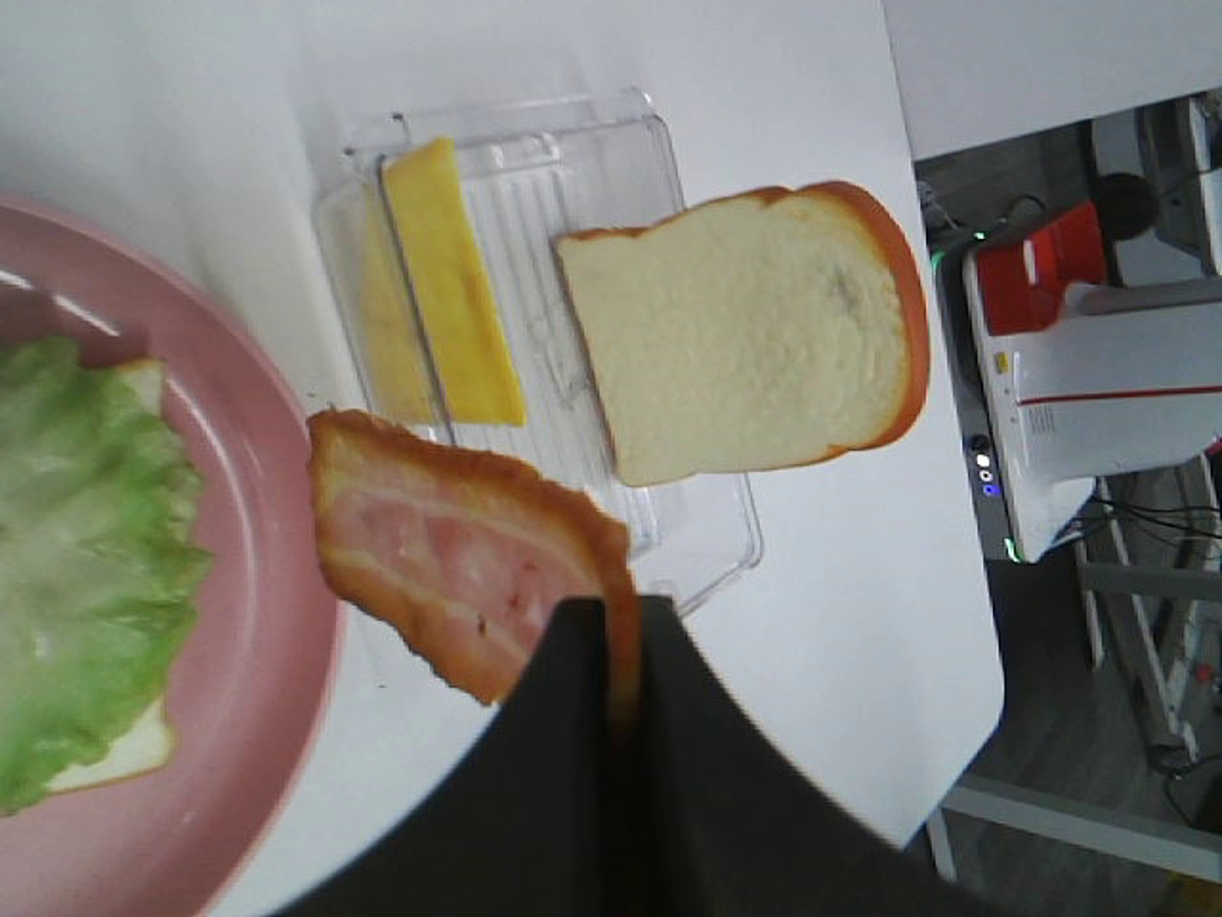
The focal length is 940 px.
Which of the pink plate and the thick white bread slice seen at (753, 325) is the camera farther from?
The thick white bread slice.
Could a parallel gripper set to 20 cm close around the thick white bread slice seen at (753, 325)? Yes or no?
Yes.
